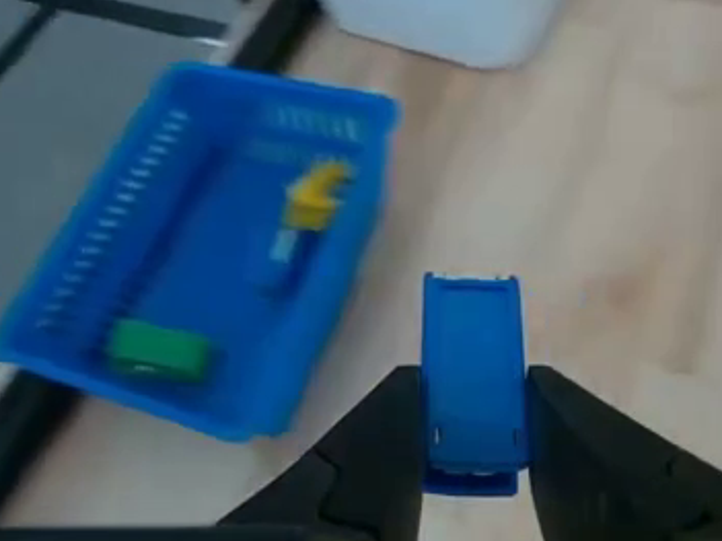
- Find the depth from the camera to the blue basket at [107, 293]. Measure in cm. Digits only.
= 29.7
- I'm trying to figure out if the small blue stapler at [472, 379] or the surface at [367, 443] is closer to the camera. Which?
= surface at [367, 443]
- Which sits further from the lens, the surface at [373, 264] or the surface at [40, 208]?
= surface at [40, 208]
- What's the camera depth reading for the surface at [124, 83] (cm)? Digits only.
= 165.8
